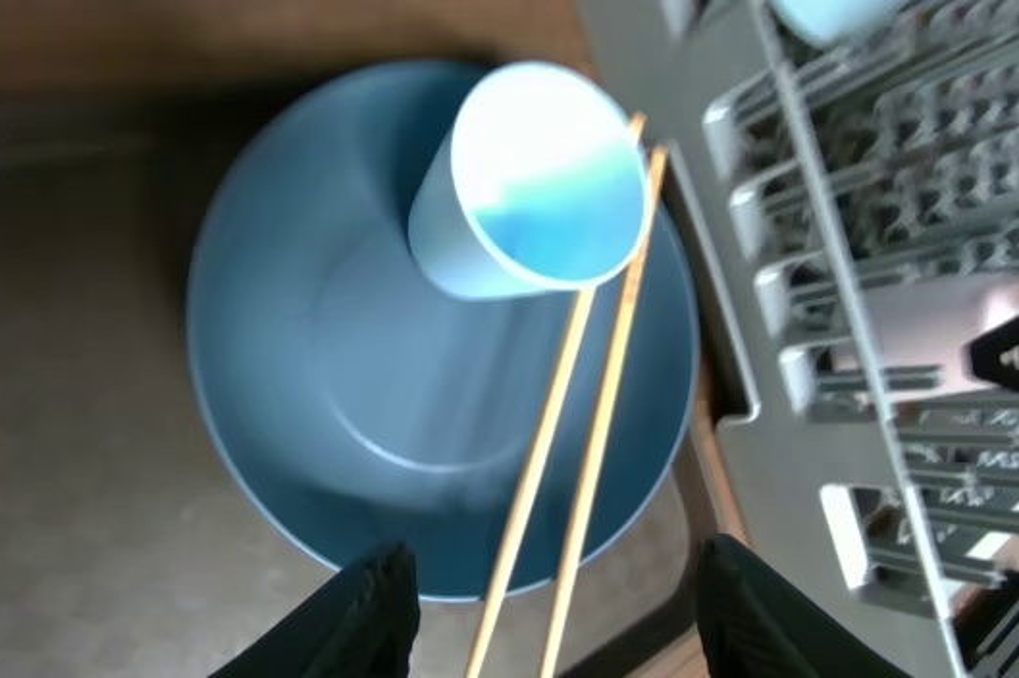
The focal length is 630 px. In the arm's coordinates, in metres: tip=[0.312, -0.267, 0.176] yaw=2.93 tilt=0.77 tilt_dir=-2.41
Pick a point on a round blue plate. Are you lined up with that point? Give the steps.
Round blue plate: at (372, 382)
Where the gripper would land, going straight down: (329, 485)
Error right in the picture ≈ 0.017 m
Error up in the picture ≈ 0.041 m
Picture right, in the arm's axes = (cos(yaw), sin(yaw)) = (cos(2.93), sin(2.93)) = (-0.978, 0.210)
Picture up, in the arm's axes = (-sin(yaw), cos(yaw)) = (-0.210, -0.978)
Move = error right · picture right + error up · picture up = 0.017 · (-0.978, 0.210) + 0.041 · (-0.210, -0.978) = (-0.025, -0.037) m
Target = tip + move = (0.312, -0.267) + (-0.025, -0.037) = (0.287, -0.304) m
Length of the move = √((-0.025)² + (-0.037)²) = 0.045 m
Lined up (within 0.02 m)? 0.045 ≥ 0.02, so no
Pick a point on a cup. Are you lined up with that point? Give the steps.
Cup: at (530, 214)
Where the gripper would land, going straight down: (329, 485)
Error right in the picture ≈ 0.076 m
Error up in the picture ≈ 0.117 m
Picture right, in the arm's axes = (cos(yaw), sin(yaw)) = (cos(2.93), sin(2.93)) = (-0.978, 0.210)
Picture up, in the arm's axes = (-sin(yaw), cos(yaw)) = (-0.210, -0.978)
Move = error right · picture right + error up · picture up = 0.076 · (-0.978, 0.210) + 0.117 · (-0.210, -0.978) = (-0.099, -0.098) m
Target = tip + move = (0.312, -0.267) + (-0.099, -0.098) = (0.213, -0.365) m
Length of the move = √((-0.099)² + (-0.098)²) = 0.139 m
Lined up (within 0.02 m)? 0.139 ≥ 0.02, so no
